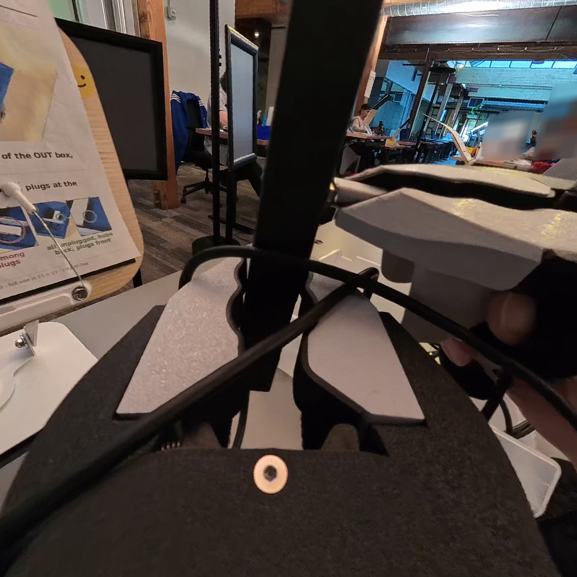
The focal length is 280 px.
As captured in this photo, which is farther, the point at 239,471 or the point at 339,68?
the point at 339,68

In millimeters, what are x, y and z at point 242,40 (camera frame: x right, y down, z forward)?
(-122, -644, 693)

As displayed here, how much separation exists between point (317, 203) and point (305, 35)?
4.3cm

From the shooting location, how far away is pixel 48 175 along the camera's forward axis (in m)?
0.214

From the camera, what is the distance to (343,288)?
10.3 centimetres

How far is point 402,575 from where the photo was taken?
0.137 ft

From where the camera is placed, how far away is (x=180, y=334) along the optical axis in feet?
0.268

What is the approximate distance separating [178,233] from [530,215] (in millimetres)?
2577

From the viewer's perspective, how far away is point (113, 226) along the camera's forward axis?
254 millimetres

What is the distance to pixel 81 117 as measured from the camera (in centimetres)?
22.7

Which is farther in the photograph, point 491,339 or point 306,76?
point 491,339

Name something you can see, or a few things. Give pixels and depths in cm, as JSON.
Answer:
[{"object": "black slab-shaped USB hub", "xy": [312, 117], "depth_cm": 7.8}]

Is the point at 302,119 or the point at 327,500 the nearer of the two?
the point at 327,500

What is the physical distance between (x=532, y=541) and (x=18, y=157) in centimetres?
32.0

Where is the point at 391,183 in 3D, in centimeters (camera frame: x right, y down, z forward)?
(4.0, -4.1, 11.0)

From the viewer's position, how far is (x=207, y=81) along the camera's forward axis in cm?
465.1

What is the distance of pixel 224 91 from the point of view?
8.451 ft
